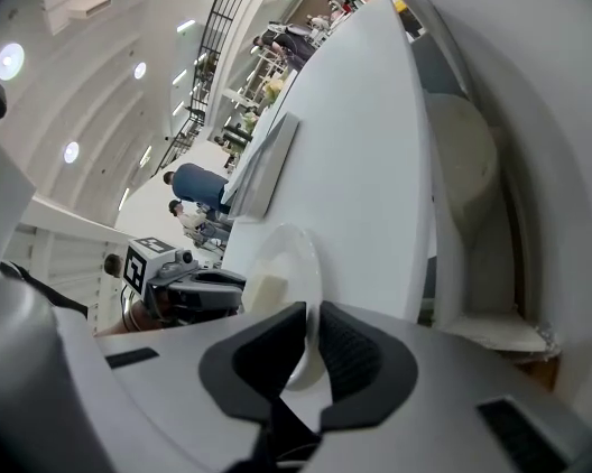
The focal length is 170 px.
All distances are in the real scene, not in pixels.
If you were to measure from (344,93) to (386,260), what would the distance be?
211 mm

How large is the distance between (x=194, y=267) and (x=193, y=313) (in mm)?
82

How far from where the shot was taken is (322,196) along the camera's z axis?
0.143 metres

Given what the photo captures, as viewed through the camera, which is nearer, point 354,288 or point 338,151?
point 354,288

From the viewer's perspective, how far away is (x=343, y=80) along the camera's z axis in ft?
0.593

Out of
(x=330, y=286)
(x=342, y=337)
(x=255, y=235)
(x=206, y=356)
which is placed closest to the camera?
(x=206, y=356)

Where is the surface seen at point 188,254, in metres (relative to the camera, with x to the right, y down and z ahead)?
(-0.170, 0.032, 0.249)

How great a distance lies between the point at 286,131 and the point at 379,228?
236 millimetres

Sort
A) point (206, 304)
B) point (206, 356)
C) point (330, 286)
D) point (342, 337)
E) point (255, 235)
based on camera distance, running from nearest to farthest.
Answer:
point (206, 356)
point (342, 337)
point (330, 286)
point (206, 304)
point (255, 235)

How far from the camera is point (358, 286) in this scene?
0.304 feet

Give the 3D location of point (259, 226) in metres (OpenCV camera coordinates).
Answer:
(-0.058, -0.015, 0.267)

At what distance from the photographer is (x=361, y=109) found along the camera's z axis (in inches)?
5.00

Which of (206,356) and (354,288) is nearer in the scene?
(206,356)

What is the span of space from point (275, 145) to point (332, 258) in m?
0.205

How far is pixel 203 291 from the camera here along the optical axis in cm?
18.6

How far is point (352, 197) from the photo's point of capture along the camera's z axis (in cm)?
11.1

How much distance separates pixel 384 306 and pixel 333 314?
28 millimetres

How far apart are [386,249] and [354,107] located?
15.1 centimetres

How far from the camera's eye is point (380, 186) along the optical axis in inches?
3.65

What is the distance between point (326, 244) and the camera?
0.131 m

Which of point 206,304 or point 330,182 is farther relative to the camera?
point 206,304

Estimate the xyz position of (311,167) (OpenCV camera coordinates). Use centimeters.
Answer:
(1.6, -7.6, 17.6)

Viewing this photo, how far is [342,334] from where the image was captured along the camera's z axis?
0.078 meters
